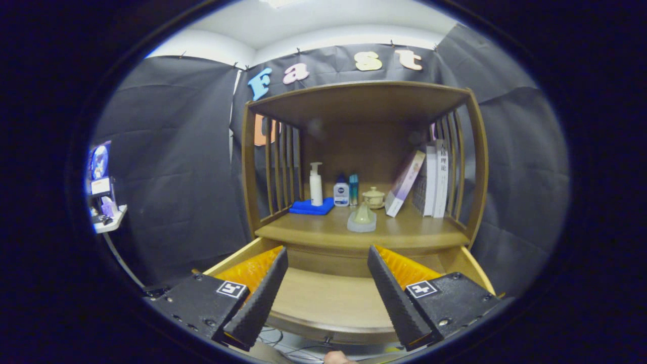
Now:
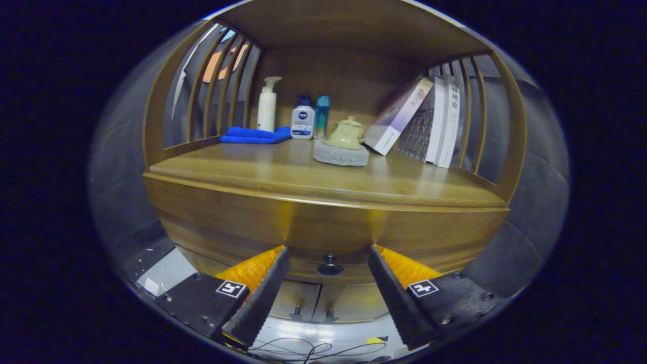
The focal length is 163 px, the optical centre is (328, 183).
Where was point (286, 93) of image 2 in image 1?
[327, 170]
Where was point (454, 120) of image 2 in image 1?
[444, 181]
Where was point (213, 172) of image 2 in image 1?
[304, 241]
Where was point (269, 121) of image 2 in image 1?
[318, 197]
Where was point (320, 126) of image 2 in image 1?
[353, 196]
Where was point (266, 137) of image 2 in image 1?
[319, 211]
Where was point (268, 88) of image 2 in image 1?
[314, 171]
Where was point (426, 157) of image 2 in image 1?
[424, 213]
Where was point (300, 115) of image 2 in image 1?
[339, 190]
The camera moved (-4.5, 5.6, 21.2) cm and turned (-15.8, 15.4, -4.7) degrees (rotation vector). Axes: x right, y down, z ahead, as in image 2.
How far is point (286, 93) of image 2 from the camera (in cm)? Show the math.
Match in image 1: (327, 170)
Lens distortion: too large to triangulate
Depth by eye: about 39.2 cm
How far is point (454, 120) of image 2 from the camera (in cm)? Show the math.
Match in image 1: (444, 181)
Lens distortion: too large to triangulate
Depth by eye: about 24.6 cm
